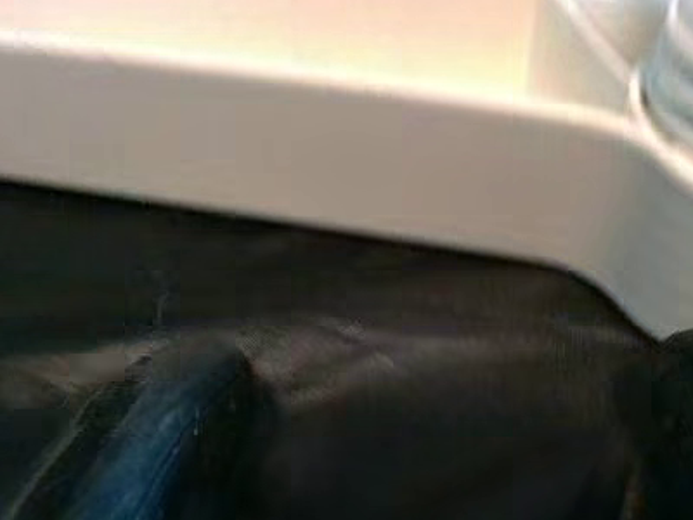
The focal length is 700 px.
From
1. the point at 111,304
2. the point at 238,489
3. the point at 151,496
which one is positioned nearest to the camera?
the point at 151,496

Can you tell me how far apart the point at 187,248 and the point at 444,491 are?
0.226 feet

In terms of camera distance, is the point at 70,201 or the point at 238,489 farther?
the point at 70,201

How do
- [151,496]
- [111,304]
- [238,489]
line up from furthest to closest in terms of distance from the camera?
[111,304] → [238,489] → [151,496]

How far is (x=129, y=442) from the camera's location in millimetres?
68

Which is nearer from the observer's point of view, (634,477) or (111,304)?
(634,477)

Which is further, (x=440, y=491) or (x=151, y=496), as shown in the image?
(x=440, y=491)

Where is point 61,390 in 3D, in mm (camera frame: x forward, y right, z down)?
(118, -47, 22)

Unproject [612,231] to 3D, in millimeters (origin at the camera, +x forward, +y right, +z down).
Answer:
(111, 43, -5)

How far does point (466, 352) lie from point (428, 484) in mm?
23

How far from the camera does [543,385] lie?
10.8 cm

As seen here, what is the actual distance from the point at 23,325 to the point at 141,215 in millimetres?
31

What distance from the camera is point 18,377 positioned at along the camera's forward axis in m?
0.120

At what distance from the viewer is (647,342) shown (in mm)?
109

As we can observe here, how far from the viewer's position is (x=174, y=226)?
143 millimetres

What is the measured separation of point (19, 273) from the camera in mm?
140

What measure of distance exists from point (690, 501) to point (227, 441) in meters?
0.057

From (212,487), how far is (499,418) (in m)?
0.045

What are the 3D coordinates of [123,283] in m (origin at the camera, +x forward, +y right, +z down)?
(0.134, -0.041, 0.004)

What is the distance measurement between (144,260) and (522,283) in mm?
71

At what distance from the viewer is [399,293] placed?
12.2cm

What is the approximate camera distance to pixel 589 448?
0.328ft

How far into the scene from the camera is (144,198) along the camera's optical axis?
14.6cm
